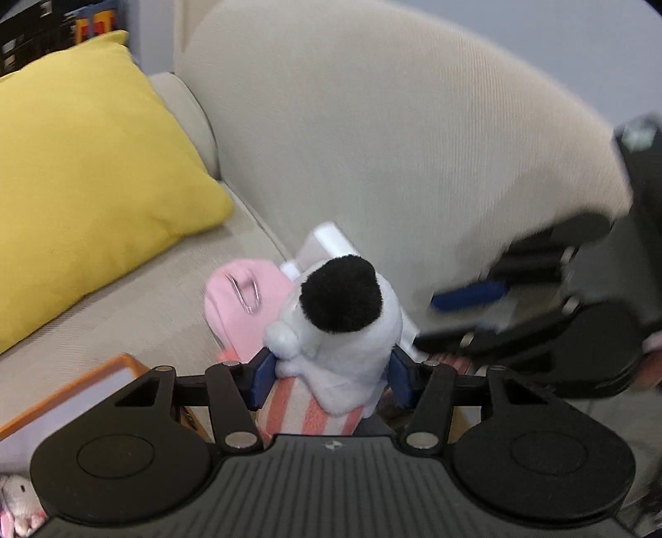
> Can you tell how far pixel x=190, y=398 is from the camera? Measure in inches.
About 3.5 inches.
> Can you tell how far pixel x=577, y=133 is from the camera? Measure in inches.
About 6.4 inches.
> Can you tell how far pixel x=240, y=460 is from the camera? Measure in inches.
About 2.1 inches.
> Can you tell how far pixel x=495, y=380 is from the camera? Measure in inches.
About 3.3 inches.
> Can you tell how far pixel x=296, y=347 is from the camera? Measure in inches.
About 5.2 inches.
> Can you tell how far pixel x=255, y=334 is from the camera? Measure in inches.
About 9.5 inches.
